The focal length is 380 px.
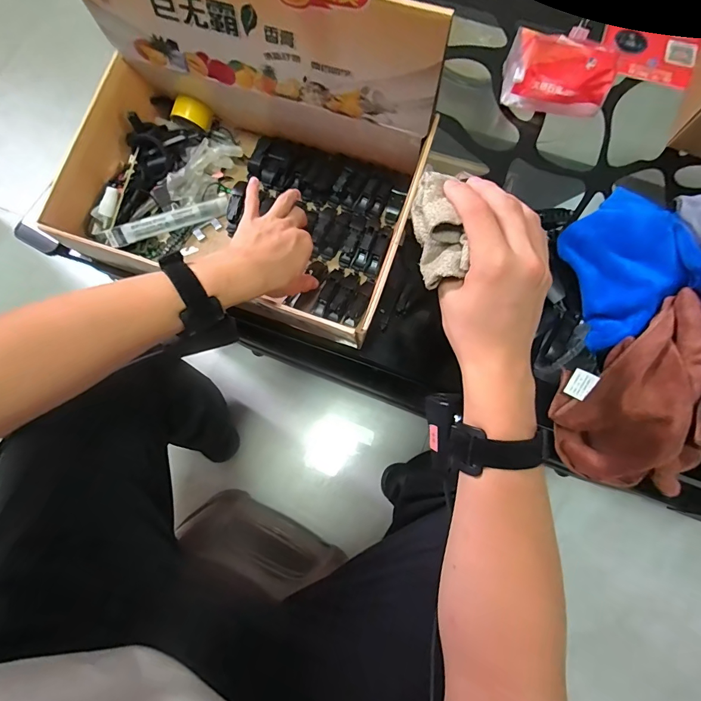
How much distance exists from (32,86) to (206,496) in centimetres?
157.6

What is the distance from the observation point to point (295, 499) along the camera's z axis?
2.790ft

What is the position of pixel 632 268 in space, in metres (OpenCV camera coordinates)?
(0.329, -0.096, 0.439)

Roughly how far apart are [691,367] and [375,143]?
0.48m

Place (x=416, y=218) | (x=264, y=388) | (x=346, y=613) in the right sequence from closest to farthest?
1. (x=416, y=218)
2. (x=346, y=613)
3. (x=264, y=388)

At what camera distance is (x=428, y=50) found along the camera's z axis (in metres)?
0.35

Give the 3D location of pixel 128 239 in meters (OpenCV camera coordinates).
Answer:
(-0.298, -0.148, 0.504)

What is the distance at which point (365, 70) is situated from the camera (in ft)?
1.27

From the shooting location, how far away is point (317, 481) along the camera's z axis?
2.829ft

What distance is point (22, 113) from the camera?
1.24m

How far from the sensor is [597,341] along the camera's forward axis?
0.46 meters

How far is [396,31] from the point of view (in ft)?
1.12

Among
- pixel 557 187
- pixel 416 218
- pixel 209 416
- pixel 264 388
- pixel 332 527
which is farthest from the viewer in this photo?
pixel 264 388

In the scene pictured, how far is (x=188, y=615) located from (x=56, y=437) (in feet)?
0.74

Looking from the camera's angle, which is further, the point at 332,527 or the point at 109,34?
the point at 332,527

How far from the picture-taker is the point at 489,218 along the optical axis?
0.25m

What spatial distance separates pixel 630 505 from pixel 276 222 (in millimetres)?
943

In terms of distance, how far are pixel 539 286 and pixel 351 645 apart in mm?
357

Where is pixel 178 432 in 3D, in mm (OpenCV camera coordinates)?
(-260, 124, 568)

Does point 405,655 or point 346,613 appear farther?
point 346,613

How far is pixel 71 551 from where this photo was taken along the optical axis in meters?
0.38

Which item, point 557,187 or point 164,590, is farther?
point 557,187

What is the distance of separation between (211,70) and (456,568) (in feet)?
1.93
